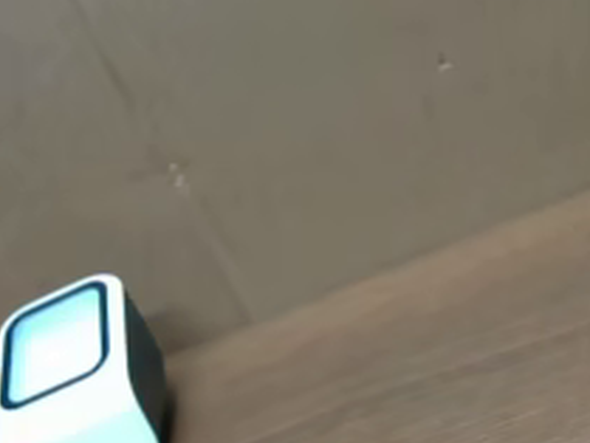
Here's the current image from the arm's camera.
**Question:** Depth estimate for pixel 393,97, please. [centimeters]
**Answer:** ~60.5 cm

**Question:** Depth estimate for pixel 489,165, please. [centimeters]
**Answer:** ~61.5 cm

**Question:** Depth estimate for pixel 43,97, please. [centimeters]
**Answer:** ~62.6 cm

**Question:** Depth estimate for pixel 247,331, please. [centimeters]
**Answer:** ~65.9 cm

